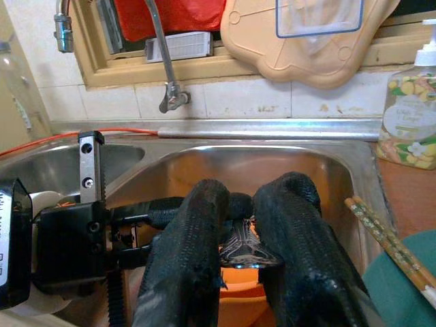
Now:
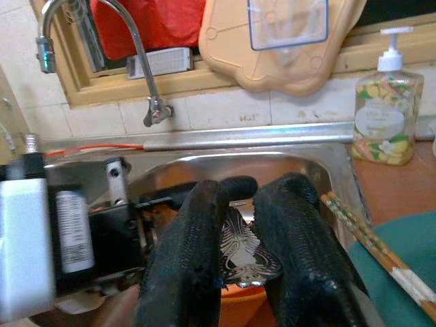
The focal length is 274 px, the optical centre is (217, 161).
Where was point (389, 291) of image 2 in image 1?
[420, 313]
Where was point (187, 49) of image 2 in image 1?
[208, 33]
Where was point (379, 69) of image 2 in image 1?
[416, 64]
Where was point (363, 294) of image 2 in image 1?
on the gripper
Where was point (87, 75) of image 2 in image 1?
[104, 57]
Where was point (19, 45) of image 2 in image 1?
[38, 23]
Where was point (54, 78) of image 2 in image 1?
[72, 58]
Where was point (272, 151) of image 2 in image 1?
[290, 145]
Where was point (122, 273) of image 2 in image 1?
moved
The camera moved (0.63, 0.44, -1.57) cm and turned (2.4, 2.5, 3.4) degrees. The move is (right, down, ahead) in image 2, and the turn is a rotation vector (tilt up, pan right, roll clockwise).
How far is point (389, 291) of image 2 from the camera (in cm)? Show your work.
Same point in image 1: (420, 313)
Lens distortion: small
Corrected for the turn = (420, 313) rotated by (-2.4, -2.5, -3.4) degrees = (415, 311)
Parallax in x = 415 − 389 = 26 px
Pixels from centre = 415 − 217 = 198 px
Depth = (focal length × move right − pixels from centre × move ahead) ÷ parallax = (274 × 0.63 − 198 × (-1.57)) ÷ 26 = (172.62 − (-310.86)) ÷ 26 = 483.48 ÷ 26 = 18.6 cm
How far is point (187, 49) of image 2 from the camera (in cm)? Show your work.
Same point in image 1: (208, 33)
Lens distortion: small
Corrected for the turn = (208, 33) rotated by (-2.4, -2.5, -3.4) degrees = (189, 47)
Parallax in x = 189 − 187 = 2 px, too small to triangulate
Depth by eye ≈ 61.0 cm
